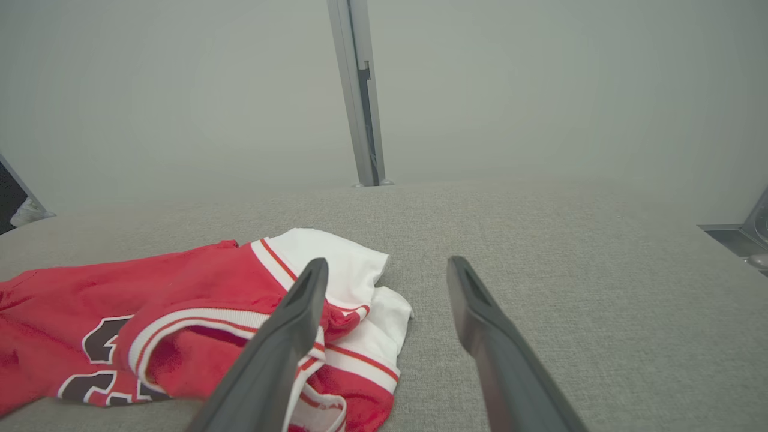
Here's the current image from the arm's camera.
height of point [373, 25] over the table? 19.5 cm
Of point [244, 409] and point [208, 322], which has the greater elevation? point [244, 409]
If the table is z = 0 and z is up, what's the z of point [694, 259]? 0.0 cm
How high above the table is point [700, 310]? 0.0 cm
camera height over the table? 17.7 cm
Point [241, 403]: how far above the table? 12.1 cm
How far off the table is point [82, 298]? 1.8 cm
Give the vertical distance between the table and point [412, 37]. 17.0 cm
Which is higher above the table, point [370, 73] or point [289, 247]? point [370, 73]
